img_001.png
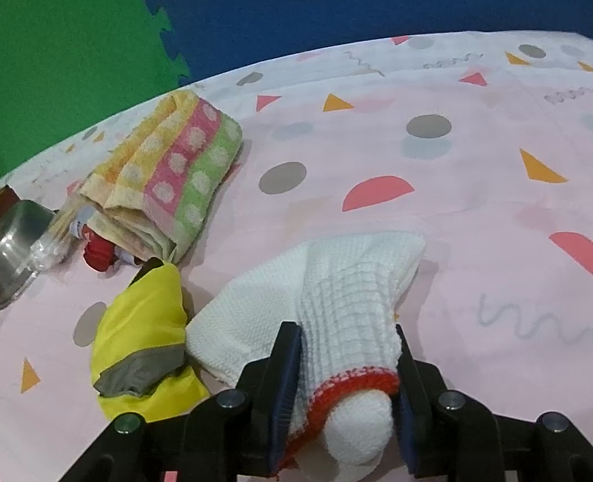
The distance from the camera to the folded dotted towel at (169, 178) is 187 mm.
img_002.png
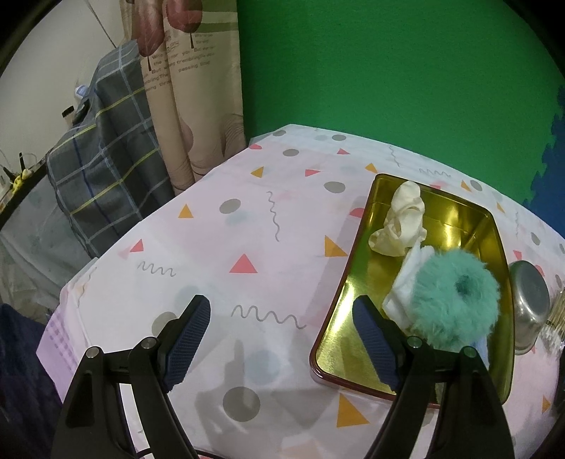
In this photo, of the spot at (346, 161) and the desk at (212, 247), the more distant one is the spot at (346, 161).
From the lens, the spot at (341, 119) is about 428 mm away.
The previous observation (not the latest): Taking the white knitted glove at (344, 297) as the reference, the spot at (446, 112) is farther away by 103 mm.
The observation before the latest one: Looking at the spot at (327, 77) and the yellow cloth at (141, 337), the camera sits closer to the yellow cloth at (141, 337).
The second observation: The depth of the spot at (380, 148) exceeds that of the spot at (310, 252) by 149 mm.
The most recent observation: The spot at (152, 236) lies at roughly 272 mm from the camera.
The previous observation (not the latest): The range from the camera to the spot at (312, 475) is 89 mm.
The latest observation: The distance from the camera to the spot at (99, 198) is 456 mm.
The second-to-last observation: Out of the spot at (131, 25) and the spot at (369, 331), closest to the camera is the spot at (369, 331).
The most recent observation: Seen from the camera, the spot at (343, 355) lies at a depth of 156 mm.
